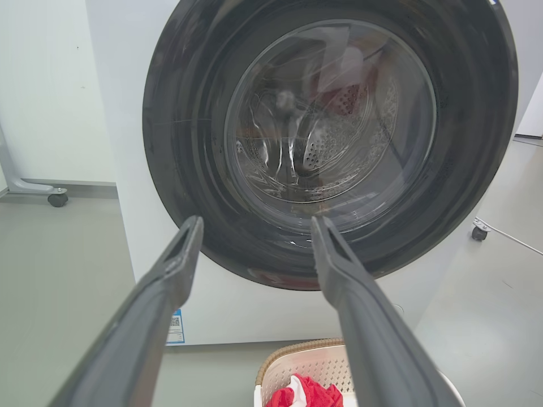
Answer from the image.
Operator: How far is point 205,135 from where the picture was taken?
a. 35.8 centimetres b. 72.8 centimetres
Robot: a
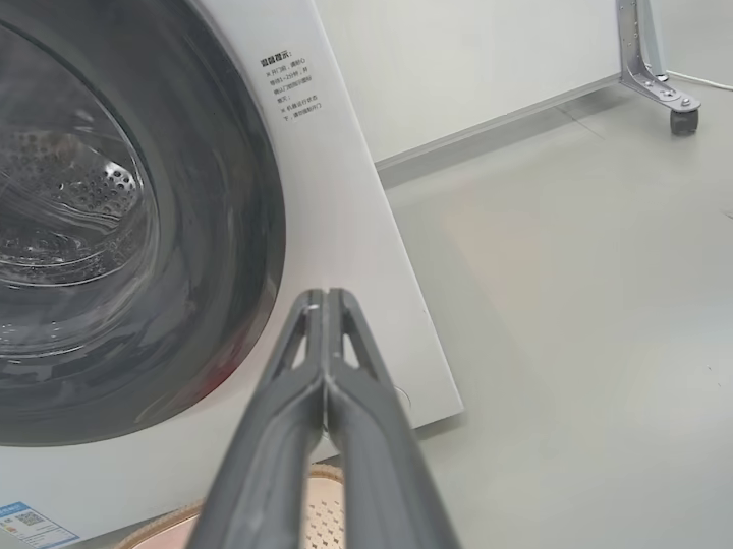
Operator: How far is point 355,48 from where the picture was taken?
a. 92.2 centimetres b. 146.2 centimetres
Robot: a
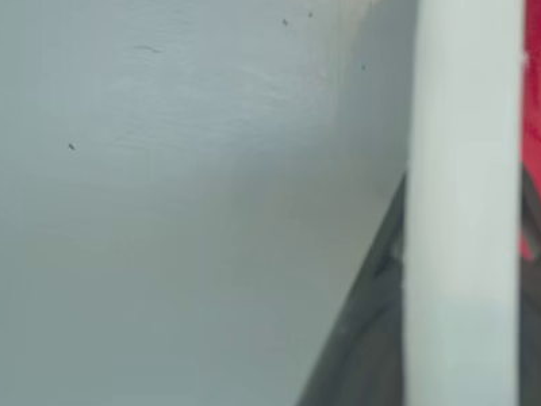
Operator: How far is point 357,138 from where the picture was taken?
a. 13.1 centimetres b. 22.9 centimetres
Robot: b
